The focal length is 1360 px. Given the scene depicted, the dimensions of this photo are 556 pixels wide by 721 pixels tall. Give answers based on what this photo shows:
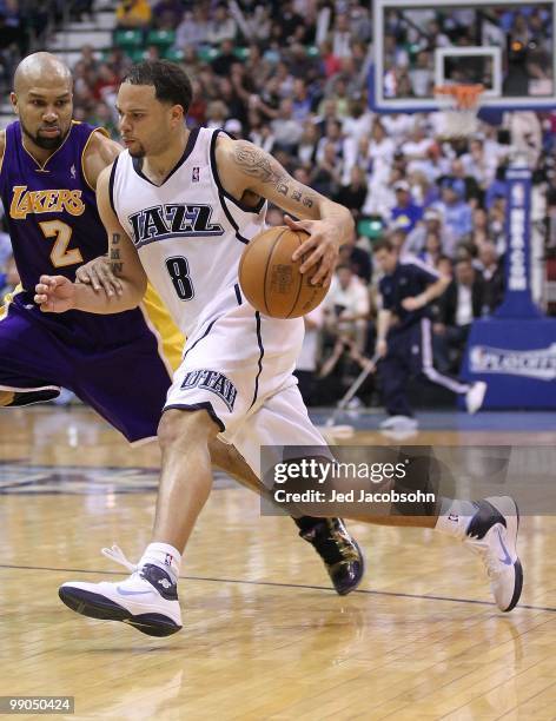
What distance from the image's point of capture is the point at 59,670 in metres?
3.81

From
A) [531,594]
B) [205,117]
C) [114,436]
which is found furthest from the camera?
[205,117]

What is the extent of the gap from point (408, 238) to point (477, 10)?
2723mm

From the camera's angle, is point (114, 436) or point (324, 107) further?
point (324, 107)

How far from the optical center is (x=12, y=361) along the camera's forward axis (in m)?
5.36

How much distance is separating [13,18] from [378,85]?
9322mm

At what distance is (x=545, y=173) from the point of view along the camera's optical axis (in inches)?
583

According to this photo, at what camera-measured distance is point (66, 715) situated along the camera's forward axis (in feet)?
10.9

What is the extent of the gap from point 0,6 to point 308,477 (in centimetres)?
1787

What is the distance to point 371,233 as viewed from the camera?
15.7m

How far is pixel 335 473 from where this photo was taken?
4.67 meters

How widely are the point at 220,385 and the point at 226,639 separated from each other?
2.61ft

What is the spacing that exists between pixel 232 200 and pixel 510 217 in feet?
31.4

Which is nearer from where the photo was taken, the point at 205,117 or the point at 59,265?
the point at 59,265

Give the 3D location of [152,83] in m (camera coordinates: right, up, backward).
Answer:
(-0.42, 0.92, -4.52)

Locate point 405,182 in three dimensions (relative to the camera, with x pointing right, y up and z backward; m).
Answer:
(1.48, 2.07, -15.73)

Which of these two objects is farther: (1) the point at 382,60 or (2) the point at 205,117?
(2) the point at 205,117

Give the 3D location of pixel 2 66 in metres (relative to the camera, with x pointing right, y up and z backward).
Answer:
(-4.15, 4.44, -20.45)

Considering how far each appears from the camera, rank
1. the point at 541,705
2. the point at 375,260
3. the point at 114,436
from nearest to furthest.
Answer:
the point at 541,705
the point at 114,436
the point at 375,260

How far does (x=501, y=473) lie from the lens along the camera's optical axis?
909 cm

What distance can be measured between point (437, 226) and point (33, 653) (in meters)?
10.9

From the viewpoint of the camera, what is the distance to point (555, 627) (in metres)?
4.36

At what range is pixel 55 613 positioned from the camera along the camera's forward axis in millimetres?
4648
